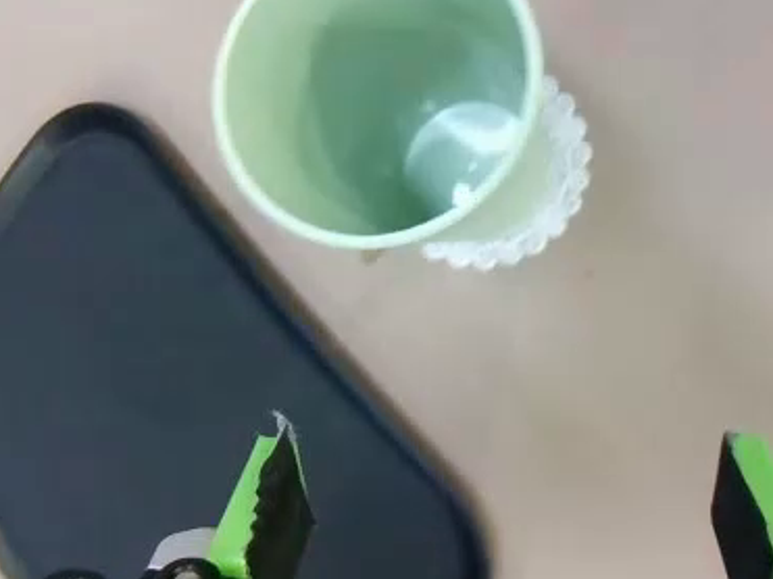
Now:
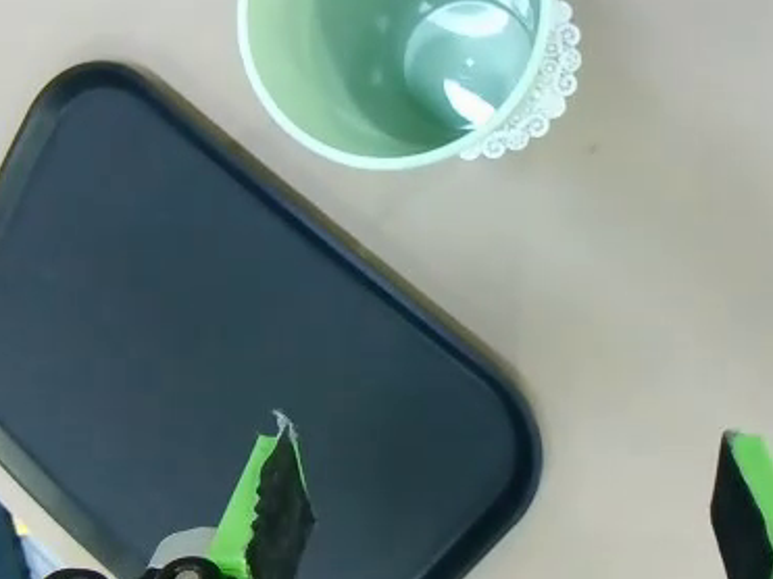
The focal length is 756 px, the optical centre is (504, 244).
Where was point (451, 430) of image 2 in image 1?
[396, 546]
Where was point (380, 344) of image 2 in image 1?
[336, 445]
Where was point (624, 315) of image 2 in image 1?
[595, 455]
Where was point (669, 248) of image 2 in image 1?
[654, 391]
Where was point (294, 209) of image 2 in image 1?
[271, 289]
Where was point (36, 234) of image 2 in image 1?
[18, 264]
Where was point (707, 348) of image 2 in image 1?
[680, 502]
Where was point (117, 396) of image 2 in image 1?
[66, 445]
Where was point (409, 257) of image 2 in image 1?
[380, 359]
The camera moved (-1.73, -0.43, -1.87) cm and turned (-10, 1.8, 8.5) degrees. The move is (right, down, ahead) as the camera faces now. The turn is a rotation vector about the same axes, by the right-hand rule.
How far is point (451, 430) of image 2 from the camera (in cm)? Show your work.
Match in image 1: (396, 546)
Lens distortion: too large to triangulate
Estimated depth ≈ 36.7 cm
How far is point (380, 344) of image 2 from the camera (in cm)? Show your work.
Match in image 1: (336, 445)
Lens distortion: too large to triangulate
Estimated depth ≈ 36.4 cm
